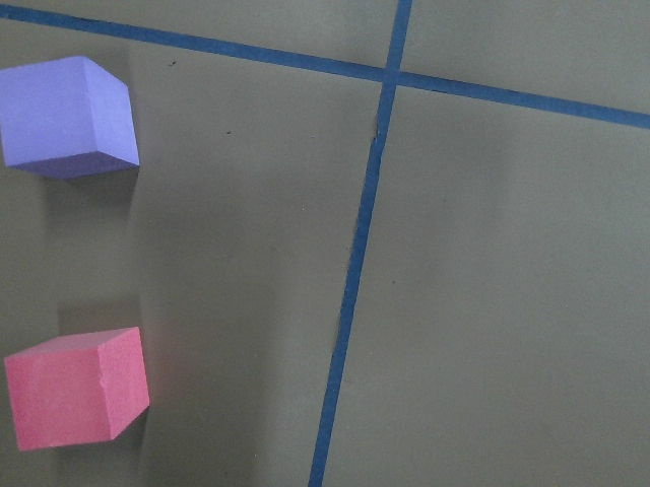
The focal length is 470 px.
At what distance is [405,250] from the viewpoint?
346mm

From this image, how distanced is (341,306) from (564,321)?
0.164 m

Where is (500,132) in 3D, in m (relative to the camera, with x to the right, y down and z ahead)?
(0.126, -0.080, 0.341)

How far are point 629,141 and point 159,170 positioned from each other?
0.344m

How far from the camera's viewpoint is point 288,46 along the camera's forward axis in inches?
13.49

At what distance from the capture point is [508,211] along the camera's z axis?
1.126ft

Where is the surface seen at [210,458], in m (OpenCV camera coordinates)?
(-0.087, 0.163, 0.353)

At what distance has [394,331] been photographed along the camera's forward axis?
348mm

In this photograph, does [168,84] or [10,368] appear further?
[168,84]

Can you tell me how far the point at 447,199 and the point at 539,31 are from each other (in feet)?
0.452

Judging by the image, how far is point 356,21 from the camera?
0.341 meters

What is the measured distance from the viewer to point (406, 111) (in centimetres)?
34.2

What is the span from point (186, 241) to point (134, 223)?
41 mm

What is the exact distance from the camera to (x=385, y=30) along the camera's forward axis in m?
0.341

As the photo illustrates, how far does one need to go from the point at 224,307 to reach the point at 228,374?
0.050 m

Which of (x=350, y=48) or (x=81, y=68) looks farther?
(x=350, y=48)

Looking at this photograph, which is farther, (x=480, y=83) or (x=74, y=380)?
(x=480, y=83)

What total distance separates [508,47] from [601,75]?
0.071 metres

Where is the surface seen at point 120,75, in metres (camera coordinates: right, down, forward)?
(-0.152, -0.123, 0.347)

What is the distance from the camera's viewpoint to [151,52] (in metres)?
0.346

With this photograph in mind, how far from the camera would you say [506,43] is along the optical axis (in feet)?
1.114
